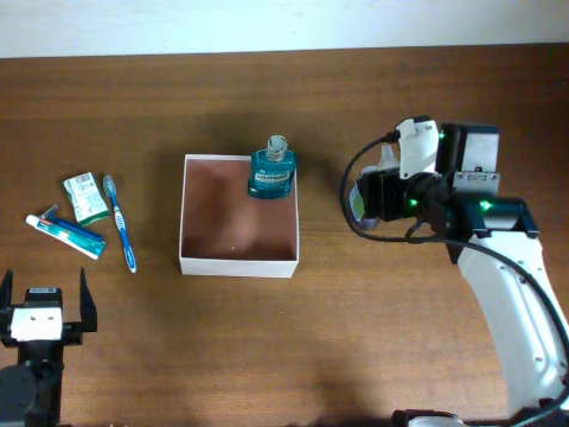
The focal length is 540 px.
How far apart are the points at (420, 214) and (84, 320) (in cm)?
45.8
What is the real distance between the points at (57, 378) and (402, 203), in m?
0.50
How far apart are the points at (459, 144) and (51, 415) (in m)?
0.57
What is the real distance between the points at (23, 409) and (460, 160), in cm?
54.9
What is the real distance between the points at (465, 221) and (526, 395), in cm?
18.0
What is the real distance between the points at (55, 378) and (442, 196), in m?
0.52
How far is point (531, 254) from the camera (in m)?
0.51
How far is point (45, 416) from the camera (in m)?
0.65
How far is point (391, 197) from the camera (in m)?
0.72
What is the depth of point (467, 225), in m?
0.54
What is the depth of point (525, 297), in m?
0.48
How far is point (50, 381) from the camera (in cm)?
67.2
